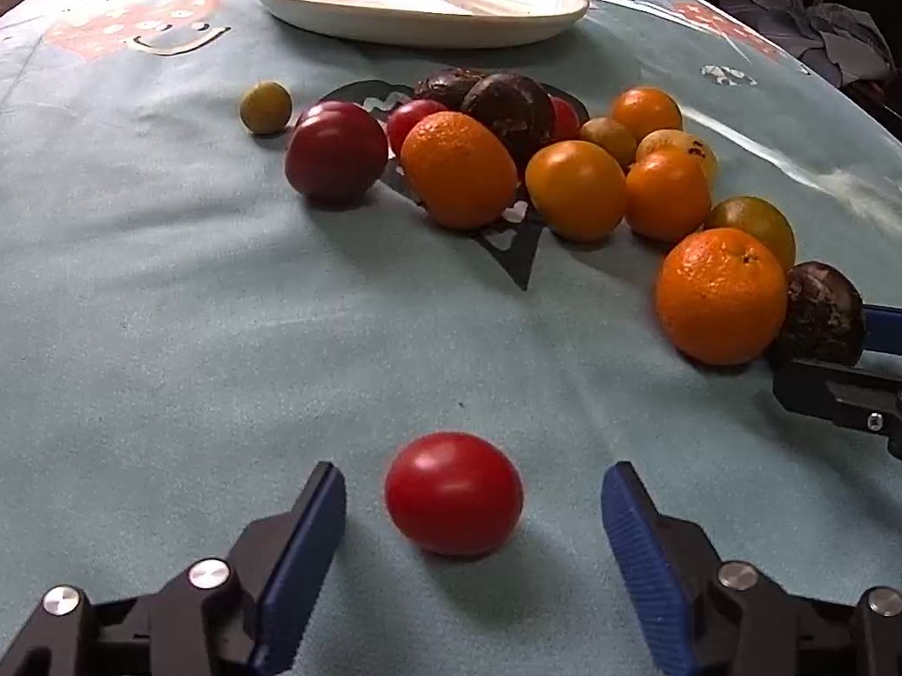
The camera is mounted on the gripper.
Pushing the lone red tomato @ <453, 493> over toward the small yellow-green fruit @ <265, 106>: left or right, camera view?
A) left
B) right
A)
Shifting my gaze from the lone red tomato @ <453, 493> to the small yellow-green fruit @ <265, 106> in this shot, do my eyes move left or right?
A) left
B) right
A)
